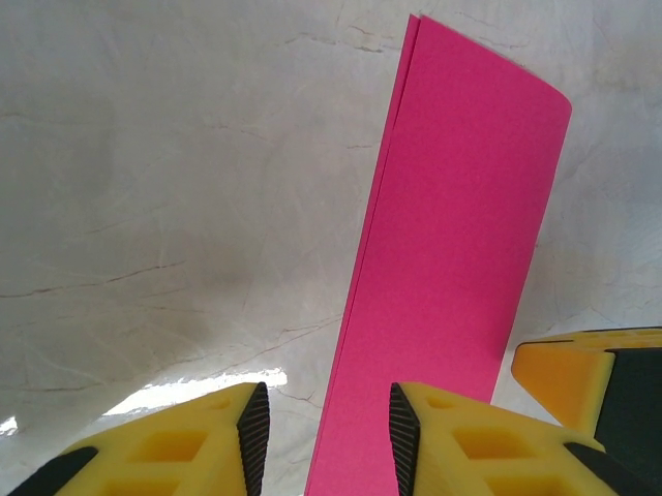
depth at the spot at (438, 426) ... 7 cm
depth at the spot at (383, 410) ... 15 cm
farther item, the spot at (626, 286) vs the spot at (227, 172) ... the spot at (626, 286)
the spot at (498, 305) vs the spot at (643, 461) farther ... the spot at (498, 305)
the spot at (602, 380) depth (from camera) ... 14 cm
